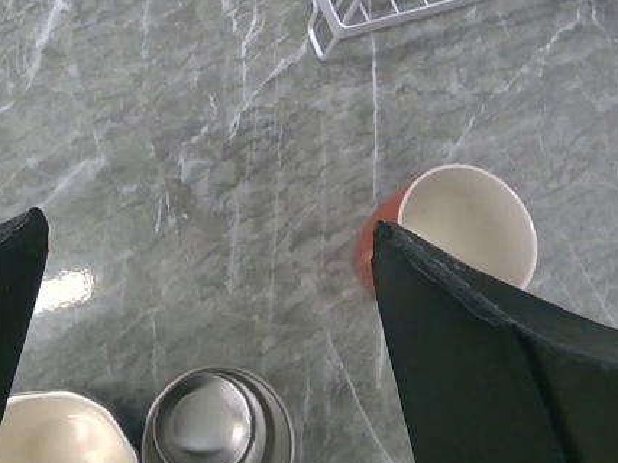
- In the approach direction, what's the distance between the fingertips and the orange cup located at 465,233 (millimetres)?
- 105 mm or so.
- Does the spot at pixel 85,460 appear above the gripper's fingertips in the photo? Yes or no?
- No.
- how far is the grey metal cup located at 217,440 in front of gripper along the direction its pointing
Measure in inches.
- Looks like 0.3 in.
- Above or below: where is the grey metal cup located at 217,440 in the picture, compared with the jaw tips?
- In the picture, the grey metal cup located at 217,440 is below the jaw tips.
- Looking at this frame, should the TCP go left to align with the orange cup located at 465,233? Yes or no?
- no
